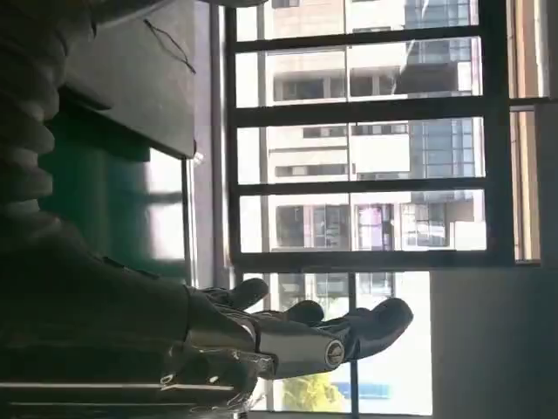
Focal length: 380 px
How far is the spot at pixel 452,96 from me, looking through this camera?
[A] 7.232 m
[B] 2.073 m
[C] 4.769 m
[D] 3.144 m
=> D
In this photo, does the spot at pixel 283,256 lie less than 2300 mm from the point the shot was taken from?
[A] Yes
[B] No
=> B
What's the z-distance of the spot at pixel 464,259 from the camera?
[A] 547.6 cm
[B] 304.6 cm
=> B
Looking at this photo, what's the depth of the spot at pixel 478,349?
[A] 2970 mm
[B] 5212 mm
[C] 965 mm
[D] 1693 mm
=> A
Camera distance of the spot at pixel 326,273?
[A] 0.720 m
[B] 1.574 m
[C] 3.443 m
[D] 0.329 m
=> C
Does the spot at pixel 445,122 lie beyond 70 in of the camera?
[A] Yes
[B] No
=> A
